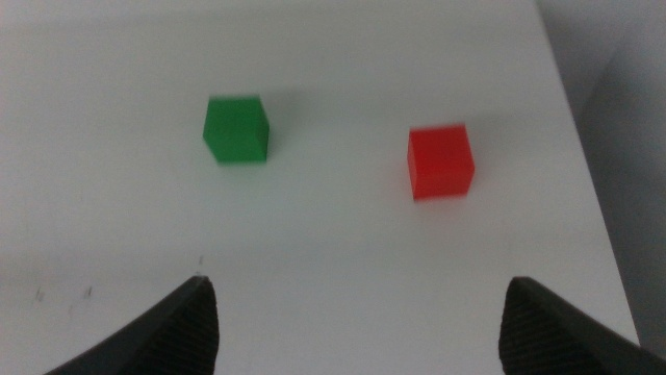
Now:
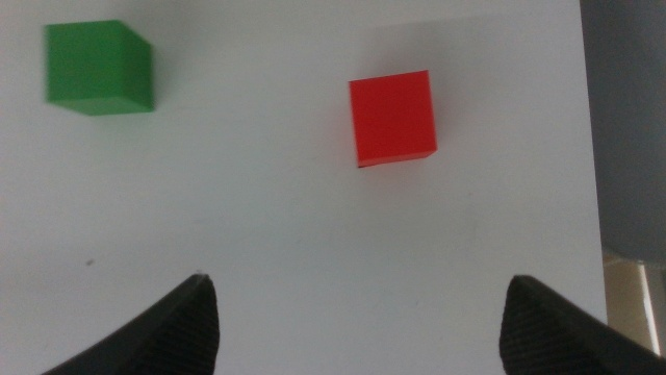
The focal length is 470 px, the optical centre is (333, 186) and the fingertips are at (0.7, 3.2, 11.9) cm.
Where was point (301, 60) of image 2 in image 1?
[373, 132]
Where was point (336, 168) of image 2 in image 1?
[396, 200]
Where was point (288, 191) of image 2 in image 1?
[358, 215]
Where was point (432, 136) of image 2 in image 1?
[470, 170]
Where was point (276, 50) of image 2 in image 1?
[356, 127]
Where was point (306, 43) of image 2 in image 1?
[377, 122]
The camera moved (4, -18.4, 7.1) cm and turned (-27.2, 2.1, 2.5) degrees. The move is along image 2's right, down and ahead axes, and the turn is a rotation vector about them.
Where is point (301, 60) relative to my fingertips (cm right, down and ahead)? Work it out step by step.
Match in image 1: (373, 132)
Lens distortion: small
With the camera's turn undone = (373, 132) rotated by (27.2, -2.1, -2.5) degrees = (353, -129)
Shift in y = -129 - 60 = -189 px
Pixels from centre = -129 - 186 = -315 px
Depth = (focal length × move down - pixels from centre × move ahead) / shift = (470 × (-18.4) - (-315) × 7.1) / (-189) = (-8648 - (-2236.5)) / (-189) = -6411.5 / (-189) = 33.9 cm
Right of the camera = (x - centre x) × depth / focal length = (301 - 333) × 33.9 / 470 = -2.3 cm
Down from the camera = (y - centre y) × depth / focal length = (60 - 186) × 33.9 / 470 = -9.1 cm
From the fingertips = (right, down, depth) - fingertips = (-2.3, -9.1, 33.9) - (0.7, 3.2, 11.9) = (-3.0, -12.3, 22.0) cm
If I closed now, would that point be between the fingertips? no
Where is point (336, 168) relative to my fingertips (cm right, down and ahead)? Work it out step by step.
Match in image 1: (396, 200)
Lens distortion: small
With the camera's turn undone = (396, 200) rotated by (27.2, -2.1, -2.5) degrees = (379, -40)
Shift in y = -40 - 168 = -208 px
Pixels from centre = -40 - 186 = -226 px
Depth = (focal length × move down - pixels from centre × move ahead) / shift = (470 × (-18.4) - (-226) × 7.1) / (-208) = (-8648 - (-1604.6)) / (-208) = -7043.4 / (-208) = 33.9 cm
Right of the camera = (x - centre x) × depth / focal length = (336 - 333) × 33.9 / 470 = 0.2 cm
Down from the camera = (y - centre y) × depth / focal length = (168 - 186) × 33.9 / 470 = -1.3 cm
From the fingertips = (right, down, depth) - fingertips = (0.2, -1.3, 33.9) - (0.7, 3.2, 11.9) = (-0.5, -4.5, 22.0) cm
If I closed now, would that point be between the fingertips? no
